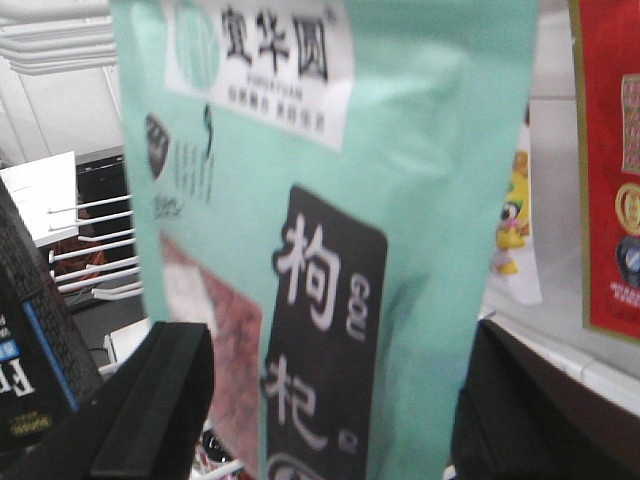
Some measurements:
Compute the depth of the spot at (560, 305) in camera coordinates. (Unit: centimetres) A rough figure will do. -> 38 cm
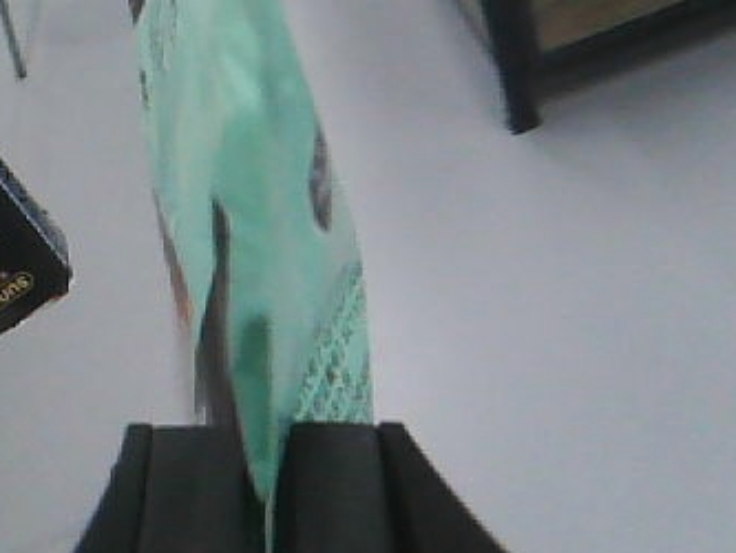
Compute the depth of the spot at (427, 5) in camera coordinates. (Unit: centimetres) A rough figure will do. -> 210 cm
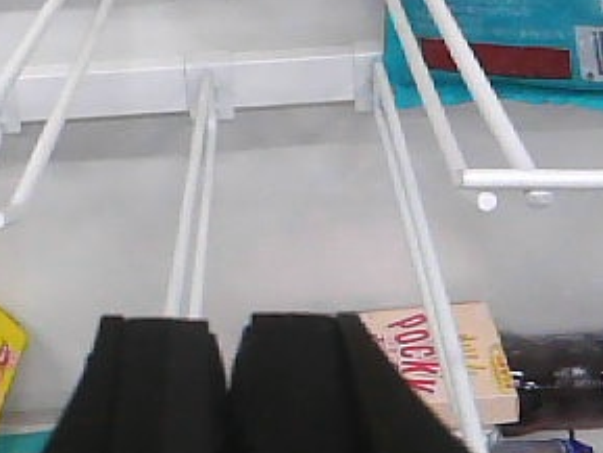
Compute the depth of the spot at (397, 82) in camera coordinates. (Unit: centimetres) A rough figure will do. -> 56 cm
